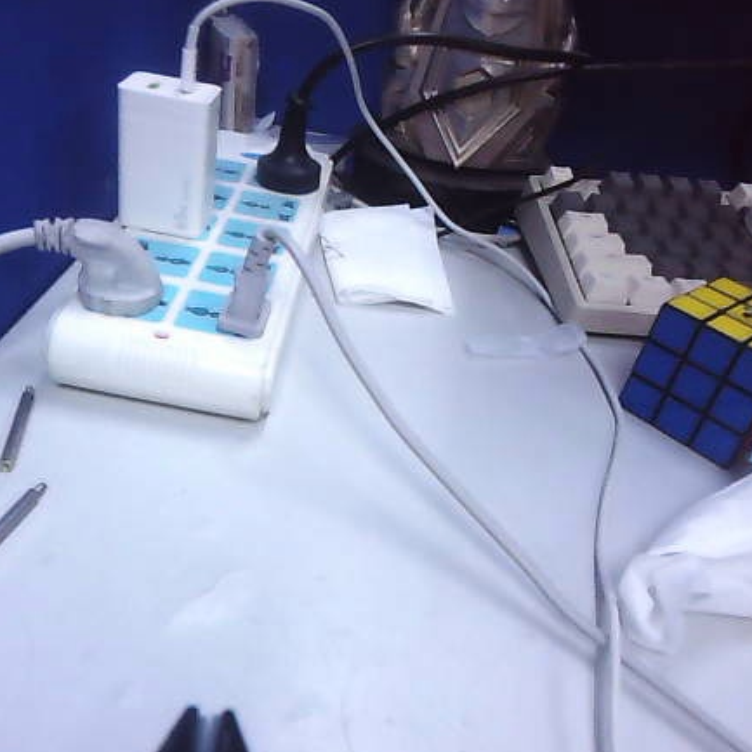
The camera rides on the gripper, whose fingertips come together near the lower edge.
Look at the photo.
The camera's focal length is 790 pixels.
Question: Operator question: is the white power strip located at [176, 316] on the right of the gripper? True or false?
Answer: false

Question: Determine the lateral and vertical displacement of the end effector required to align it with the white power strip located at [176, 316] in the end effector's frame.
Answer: Move 4.0 centimeters to the left and 5.0 centimeters down.

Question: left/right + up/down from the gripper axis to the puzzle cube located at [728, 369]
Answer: To center the puzzle cube located at [728, 369] on the tool axis, the gripper moves 19.4 centimeters to the right and 7.0 centimeters down.

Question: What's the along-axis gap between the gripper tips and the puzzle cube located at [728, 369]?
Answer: Something like 23.7 centimeters.

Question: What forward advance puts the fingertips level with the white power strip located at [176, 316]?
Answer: Close to 24.5 centimeters.

